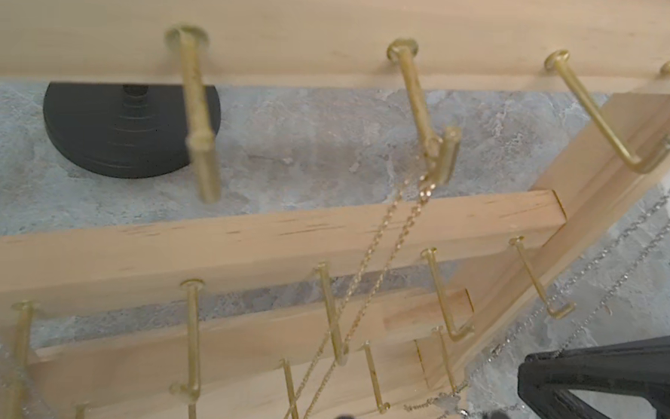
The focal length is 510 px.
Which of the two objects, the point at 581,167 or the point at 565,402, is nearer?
the point at 581,167

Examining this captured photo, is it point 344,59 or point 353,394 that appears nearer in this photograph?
point 344,59

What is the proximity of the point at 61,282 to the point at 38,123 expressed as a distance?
0.874 ft

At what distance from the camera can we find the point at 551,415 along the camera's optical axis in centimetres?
21.7

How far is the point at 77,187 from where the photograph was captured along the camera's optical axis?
35.8 centimetres

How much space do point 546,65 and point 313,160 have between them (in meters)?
0.303

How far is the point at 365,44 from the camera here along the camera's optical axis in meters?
0.094

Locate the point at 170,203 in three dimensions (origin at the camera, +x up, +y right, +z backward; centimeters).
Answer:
(0.6, -10.5, -36.3)

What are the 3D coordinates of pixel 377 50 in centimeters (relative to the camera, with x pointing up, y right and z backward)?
(2.9, 0.9, -9.6)

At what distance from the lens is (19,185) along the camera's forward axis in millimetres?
352

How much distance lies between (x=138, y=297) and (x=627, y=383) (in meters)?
0.175

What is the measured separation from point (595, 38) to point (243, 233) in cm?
11.2

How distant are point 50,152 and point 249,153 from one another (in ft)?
0.405

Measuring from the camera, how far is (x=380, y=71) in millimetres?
100

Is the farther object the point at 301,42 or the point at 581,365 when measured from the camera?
the point at 581,365

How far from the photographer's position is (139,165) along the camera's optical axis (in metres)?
0.362

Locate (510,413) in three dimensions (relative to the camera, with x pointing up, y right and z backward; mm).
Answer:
(-125, 117, -334)

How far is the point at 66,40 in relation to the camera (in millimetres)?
84

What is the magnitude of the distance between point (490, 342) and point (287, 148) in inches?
8.46

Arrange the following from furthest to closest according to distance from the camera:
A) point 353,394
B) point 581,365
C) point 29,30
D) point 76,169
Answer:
1. point 76,169
2. point 353,394
3. point 581,365
4. point 29,30

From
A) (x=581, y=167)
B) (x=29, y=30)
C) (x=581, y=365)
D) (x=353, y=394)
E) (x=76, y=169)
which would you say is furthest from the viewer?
(x=76, y=169)

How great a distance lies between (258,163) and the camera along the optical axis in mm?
392

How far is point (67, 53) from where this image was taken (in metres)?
0.086
